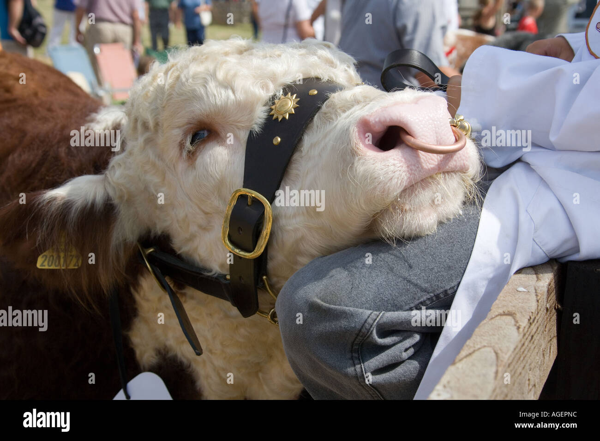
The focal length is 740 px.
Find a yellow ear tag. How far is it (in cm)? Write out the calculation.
Pixel: (59, 258)
Endpoints: (37, 261), (80, 256)
Apparent span = sqrt((80 - 37)^2 + (261 - 256)^2) = 43 px
Actual span ≈ 5.2 cm
Depth = focal length * actual span / apparent span = 740 * 5.2 / 43 = 89.5 cm
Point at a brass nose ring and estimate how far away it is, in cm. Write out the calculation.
Pixel: (434, 147)
Endpoints: (402, 141), (466, 143)
Apparent span = sqrt((466 - 402)^2 + (143 - 141)^2) = 64 px
Actual span ≈ 5.9 cm
Depth = focal length * actual span / apparent span = 740 * 5.9 / 64 = 68.2 cm
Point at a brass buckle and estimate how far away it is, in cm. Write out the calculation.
Pixel: (265, 223)
Endpoints: (245, 257), (250, 189)
Apparent span = sqrt((250 - 245)^2 + (257 - 189)^2) = 68 px
Actual span ≈ 7.1 cm
Depth = focal length * actual span / apparent span = 740 * 7.1 / 68 = 77.3 cm
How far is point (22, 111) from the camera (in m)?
1.114
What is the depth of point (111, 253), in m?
0.899
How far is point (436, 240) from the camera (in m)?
0.696
